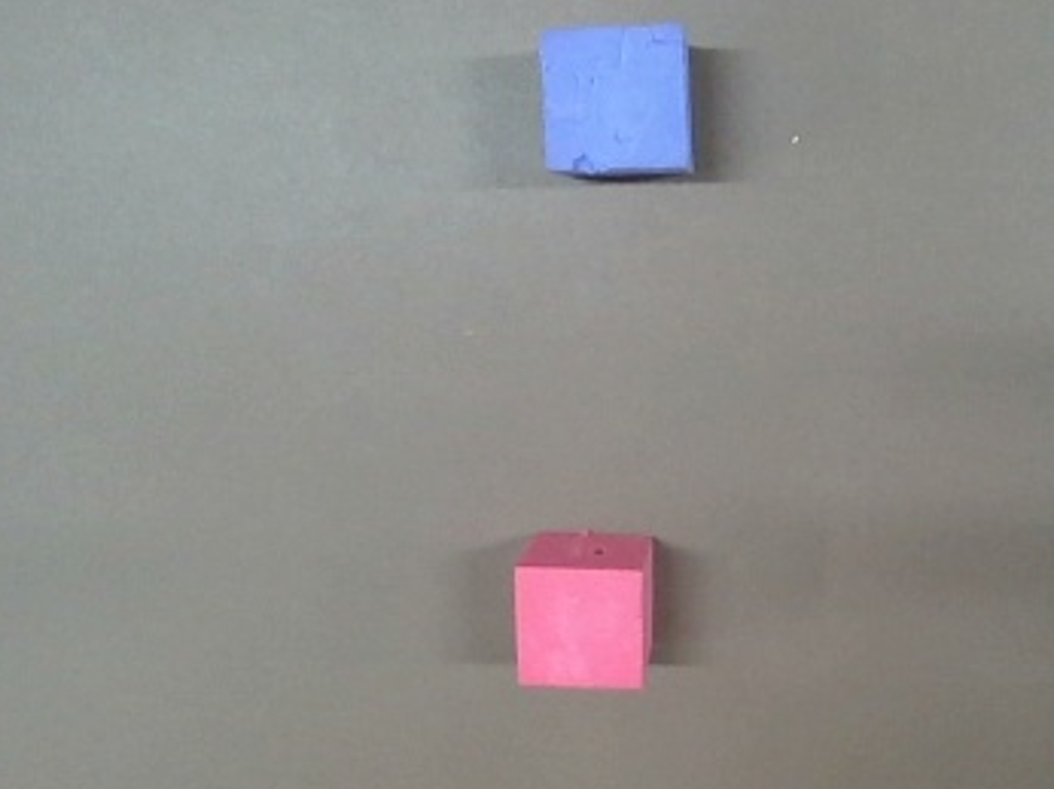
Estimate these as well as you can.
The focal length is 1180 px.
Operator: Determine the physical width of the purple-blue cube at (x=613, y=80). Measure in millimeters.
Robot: 62 millimeters
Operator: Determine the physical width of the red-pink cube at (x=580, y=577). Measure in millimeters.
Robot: 63 millimeters
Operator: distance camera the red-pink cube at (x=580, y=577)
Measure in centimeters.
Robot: 55.1 centimeters
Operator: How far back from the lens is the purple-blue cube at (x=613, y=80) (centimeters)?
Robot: 50.0 centimeters
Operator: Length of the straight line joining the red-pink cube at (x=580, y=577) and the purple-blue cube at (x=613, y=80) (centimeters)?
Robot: 22.1 centimeters
